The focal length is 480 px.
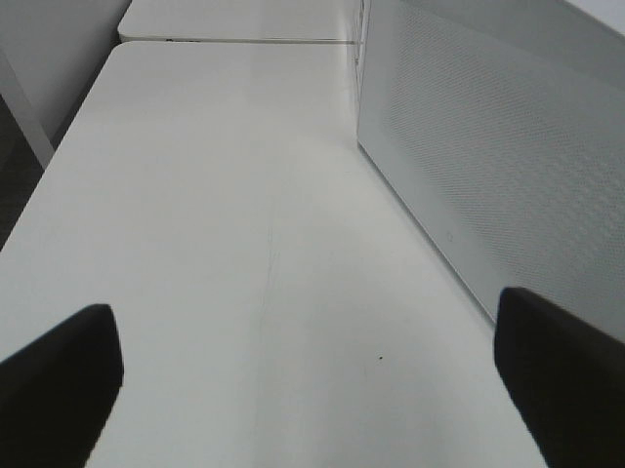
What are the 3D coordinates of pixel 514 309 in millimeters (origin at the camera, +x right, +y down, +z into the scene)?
(47, 22, 111)

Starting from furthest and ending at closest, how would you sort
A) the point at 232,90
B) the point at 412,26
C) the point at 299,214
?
1. the point at 232,90
2. the point at 299,214
3. the point at 412,26

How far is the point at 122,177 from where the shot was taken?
508mm

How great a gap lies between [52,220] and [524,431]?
1.448 feet

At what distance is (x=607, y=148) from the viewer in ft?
0.804

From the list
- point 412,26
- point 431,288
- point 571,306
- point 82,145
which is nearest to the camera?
point 571,306

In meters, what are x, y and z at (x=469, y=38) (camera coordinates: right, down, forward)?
(0.104, -0.114, 0.318)

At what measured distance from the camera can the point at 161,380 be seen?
1.183 ft

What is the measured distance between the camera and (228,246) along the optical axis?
44.6 cm

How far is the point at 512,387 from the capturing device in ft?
0.379

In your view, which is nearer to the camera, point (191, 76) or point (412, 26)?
point (412, 26)

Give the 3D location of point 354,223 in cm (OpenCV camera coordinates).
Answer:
(4.3, 1.1, 46.3)

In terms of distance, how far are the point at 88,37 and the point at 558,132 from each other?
61.2 centimetres

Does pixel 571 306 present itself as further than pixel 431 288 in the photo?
No

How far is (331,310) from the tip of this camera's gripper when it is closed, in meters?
0.284

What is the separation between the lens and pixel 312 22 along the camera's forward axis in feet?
2.391

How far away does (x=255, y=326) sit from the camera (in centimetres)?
39.0

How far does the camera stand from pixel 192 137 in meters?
0.551

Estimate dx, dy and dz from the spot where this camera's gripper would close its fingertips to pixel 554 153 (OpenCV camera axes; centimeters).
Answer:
(14.0, -6.6, 15.9)

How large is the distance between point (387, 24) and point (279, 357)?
28.6cm

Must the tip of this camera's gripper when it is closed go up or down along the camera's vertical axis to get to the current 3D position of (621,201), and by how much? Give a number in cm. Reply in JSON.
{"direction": "up", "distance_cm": 3.7}

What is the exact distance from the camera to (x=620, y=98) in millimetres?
231

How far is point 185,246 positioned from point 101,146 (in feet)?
0.605

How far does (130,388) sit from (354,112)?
0.384 m

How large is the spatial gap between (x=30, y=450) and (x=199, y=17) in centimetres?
74.9

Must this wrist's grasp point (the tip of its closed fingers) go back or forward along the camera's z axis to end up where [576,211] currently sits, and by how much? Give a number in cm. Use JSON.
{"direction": "forward", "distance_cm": 15.6}

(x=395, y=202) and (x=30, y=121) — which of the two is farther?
(x=30, y=121)
